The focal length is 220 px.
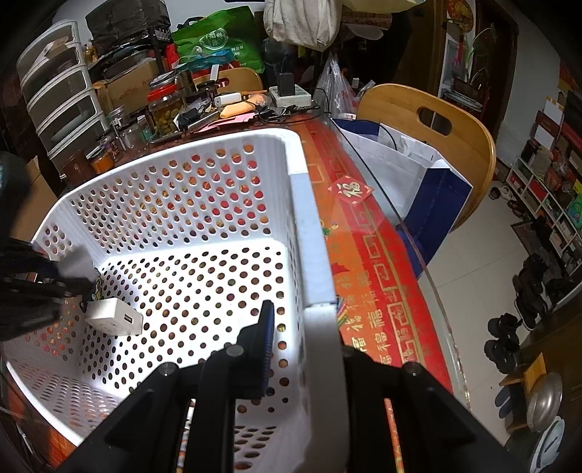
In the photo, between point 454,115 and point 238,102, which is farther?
point 238,102

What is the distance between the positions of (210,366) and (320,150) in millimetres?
387

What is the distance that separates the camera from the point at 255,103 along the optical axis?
0.476m

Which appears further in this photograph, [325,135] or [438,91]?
[438,91]

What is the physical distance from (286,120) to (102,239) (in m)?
0.453

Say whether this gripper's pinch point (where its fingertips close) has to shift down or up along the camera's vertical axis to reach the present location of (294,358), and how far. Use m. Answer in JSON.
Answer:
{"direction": "down", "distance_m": 0.051}

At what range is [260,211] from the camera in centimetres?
21.1

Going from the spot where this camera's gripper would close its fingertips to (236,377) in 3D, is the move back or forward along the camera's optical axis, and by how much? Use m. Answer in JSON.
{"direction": "back", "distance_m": 0.058}

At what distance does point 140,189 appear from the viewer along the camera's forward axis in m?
0.180

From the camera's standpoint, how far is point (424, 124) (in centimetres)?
41.4

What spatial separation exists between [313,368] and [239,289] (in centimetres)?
15.6

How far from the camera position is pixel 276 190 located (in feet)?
0.616

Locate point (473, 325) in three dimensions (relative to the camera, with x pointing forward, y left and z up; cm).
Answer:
(80.5, -94.0, -38.2)

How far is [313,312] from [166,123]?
61.9 cm

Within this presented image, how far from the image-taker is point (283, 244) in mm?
233

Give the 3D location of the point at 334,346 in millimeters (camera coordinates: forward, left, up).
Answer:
(64, -14, -30)

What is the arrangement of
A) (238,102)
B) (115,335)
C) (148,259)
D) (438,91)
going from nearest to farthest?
1. (115,335)
2. (148,259)
3. (238,102)
4. (438,91)

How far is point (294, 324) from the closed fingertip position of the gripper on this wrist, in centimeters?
5.9

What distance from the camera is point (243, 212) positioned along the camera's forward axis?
0.692 ft

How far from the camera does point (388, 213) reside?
10.63 inches

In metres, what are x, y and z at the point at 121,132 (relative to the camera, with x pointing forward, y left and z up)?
(0.385, 0.420, 0.296)

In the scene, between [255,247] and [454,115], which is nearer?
[255,247]

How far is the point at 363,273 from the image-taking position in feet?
0.725

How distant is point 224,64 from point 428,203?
3.219ft

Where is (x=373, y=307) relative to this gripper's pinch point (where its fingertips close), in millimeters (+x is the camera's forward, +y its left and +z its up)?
(69, -79, -18)

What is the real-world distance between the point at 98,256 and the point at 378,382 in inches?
13.70

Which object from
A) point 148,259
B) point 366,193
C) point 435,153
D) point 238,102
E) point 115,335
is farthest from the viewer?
point 238,102
